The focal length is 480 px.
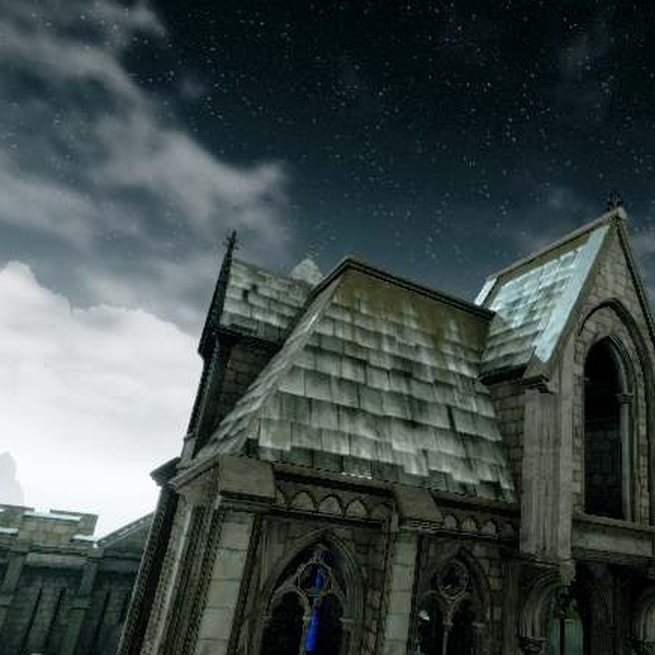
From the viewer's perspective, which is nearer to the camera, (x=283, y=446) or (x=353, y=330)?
(x=283, y=446)

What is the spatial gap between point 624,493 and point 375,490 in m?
6.94

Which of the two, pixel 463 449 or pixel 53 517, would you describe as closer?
pixel 463 449

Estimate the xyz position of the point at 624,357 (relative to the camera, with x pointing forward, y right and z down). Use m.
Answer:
(12.23, 8.07, 0.84)

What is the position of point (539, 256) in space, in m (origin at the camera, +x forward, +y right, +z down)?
(15.61, 7.14, -2.32)

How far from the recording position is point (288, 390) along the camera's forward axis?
9973 mm

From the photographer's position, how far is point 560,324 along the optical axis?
1134 centimetres

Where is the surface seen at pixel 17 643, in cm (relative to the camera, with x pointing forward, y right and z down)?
(2141, -1318, 1367)

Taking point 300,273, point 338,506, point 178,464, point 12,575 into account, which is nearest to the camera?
point 338,506

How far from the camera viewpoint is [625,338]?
12393 mm

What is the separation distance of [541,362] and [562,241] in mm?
5851

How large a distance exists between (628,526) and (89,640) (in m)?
23.5

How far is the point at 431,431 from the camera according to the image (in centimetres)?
1092

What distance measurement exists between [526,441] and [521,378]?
58.9 inches

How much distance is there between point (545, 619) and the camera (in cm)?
1035

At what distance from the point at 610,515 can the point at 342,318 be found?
919 cm

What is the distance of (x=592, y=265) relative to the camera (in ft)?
39.9

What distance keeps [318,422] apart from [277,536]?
2.28 meters

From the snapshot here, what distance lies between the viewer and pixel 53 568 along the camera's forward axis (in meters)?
22.5

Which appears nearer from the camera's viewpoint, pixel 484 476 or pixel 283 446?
pixel 283 446

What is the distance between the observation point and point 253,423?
912 cm

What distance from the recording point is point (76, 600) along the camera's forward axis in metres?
22.2

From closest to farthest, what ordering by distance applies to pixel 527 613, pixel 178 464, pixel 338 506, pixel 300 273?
pixel 338 506, pixel 527 613, pixel 178 464, pixel 300 273
